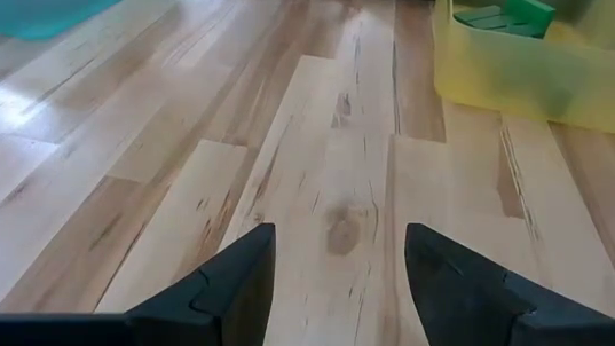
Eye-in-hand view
So how far away from us is the spot at (x=95, y=46) in this picture?
[A] 0.349 metres
[B] 0.196 metres
Answer: [A]
I need to know: is the spot at (x=149, y=64) nearer the camera than the spot at (x=312, y=124) is?
[A] Yes
[B] No
Answer: [B]
Say the depth of the spot at (x=514, y=140).
[A] 0.287 metres
[B] 0.068 metres
[C] 0.590 metres
[D] 0.140 metres
Answer: [A]
Estimate the camera's range to the spot at (x=403, y=119).
[A] 0.635 metres
[B] 0.298 metres
Answer: [B]
From this vantage point, how far off is the spot at (x=94, y=341)?
[A] 0.058 metres
[B] 0.161 metres
[C] 0.096 metres
[D] 0.035 metres
Answer: [D]
Quick sanity check: the spot at (x=312, y=54) more than 0.7 metres out from the camera?
[A] No
[B] Yes
Answer: [A]
